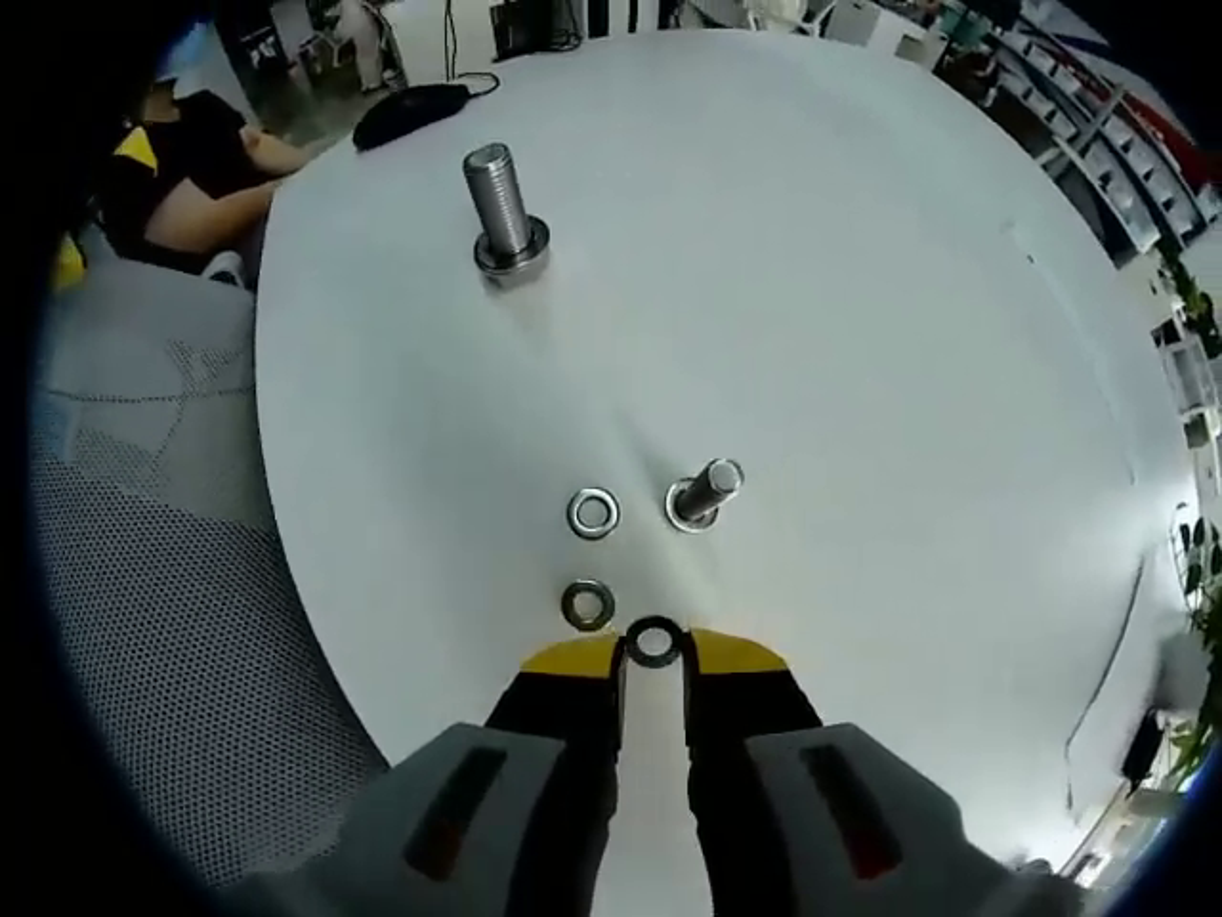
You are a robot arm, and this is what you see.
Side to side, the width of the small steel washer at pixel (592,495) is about 19 mm.
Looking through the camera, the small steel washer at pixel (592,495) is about 149 mm away.
